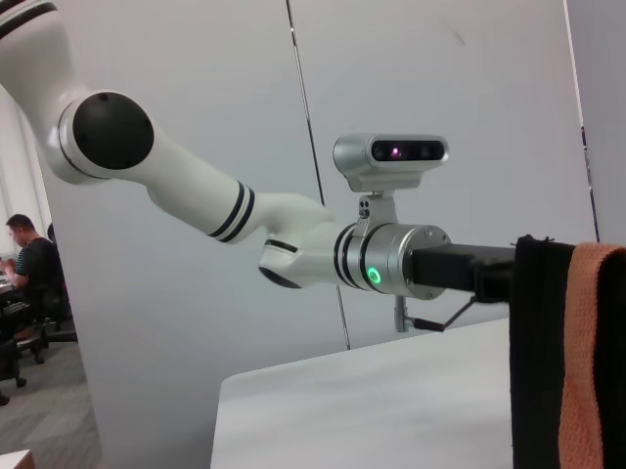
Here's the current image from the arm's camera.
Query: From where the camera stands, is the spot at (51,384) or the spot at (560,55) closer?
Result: the spot at (560,55)
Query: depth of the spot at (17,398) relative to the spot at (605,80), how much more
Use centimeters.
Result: 259.1 cm
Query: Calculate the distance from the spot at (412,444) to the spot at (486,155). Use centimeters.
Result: 50.5 cm
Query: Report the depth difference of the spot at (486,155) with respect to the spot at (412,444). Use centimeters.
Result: 35.4 cm
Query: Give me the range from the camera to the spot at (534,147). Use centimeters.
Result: 91.9 cm
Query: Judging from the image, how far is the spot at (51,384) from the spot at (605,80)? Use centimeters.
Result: 359.9 cm
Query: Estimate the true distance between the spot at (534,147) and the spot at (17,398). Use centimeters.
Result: 344.8 cm
